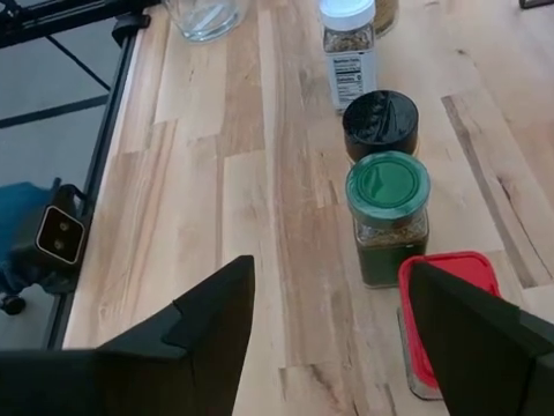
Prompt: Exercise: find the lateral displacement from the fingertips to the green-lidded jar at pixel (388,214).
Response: Right 35 mm.

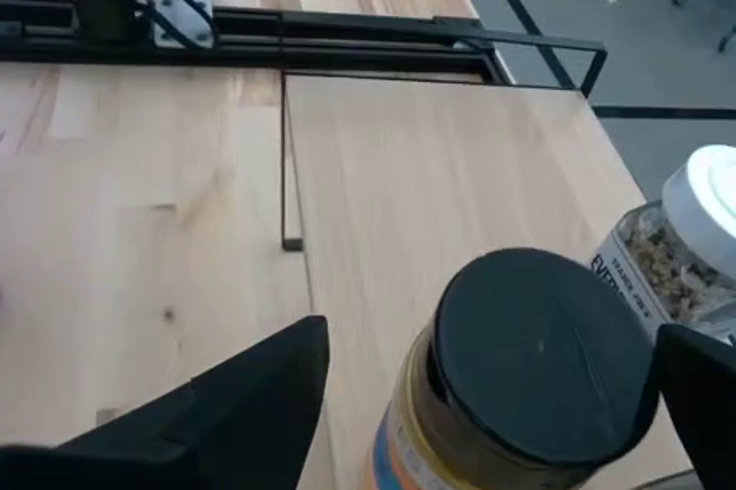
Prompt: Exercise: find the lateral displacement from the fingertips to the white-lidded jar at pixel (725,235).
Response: Right 63 mm.

